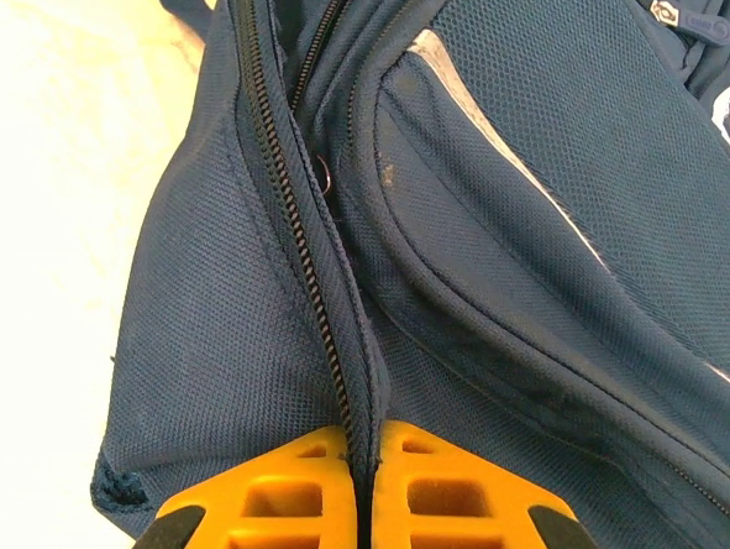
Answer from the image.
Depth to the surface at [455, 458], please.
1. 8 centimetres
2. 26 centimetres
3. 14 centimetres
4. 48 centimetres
1

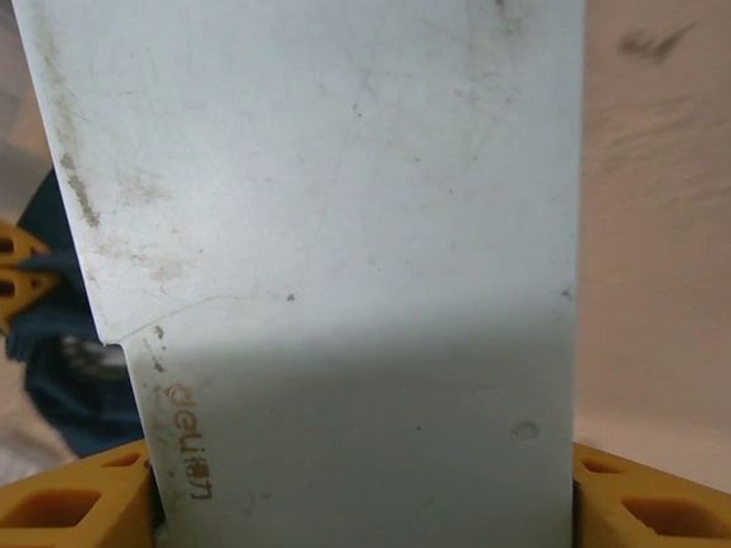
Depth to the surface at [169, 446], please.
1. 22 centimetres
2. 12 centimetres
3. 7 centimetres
3

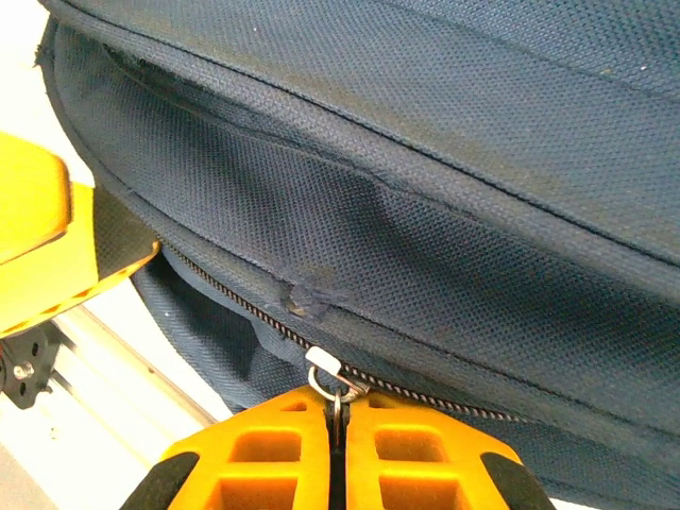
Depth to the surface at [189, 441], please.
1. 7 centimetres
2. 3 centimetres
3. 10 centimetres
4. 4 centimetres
1

